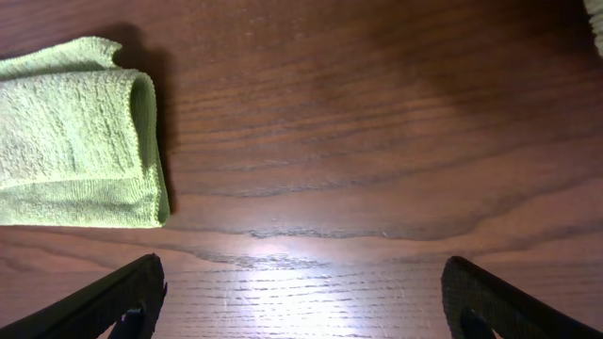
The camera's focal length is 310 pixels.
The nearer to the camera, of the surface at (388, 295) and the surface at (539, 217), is the surface at (539, 217).
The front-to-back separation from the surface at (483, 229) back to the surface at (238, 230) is 3 cm.
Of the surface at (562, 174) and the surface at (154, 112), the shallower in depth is the surface at (562, 174).
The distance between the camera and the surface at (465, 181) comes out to 15 cm.
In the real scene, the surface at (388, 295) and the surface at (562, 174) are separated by 10 cm, point to point.
